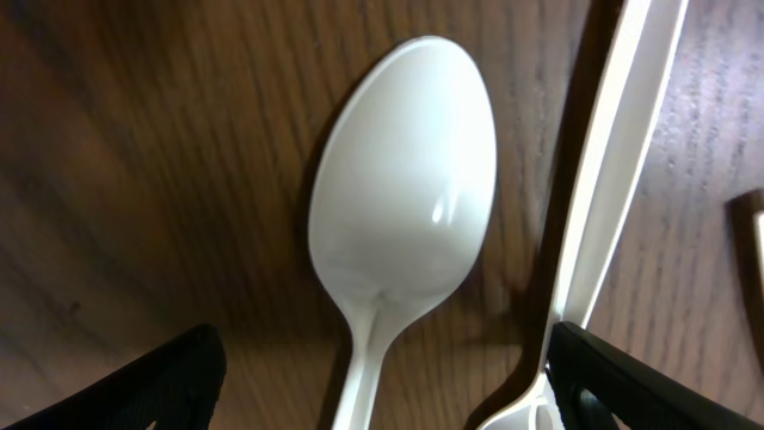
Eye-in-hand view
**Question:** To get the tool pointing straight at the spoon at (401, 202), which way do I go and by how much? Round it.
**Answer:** Right by 1 centimeter and up by 4 centimeters.

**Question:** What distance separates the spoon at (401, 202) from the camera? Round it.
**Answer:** 8 centimeters.

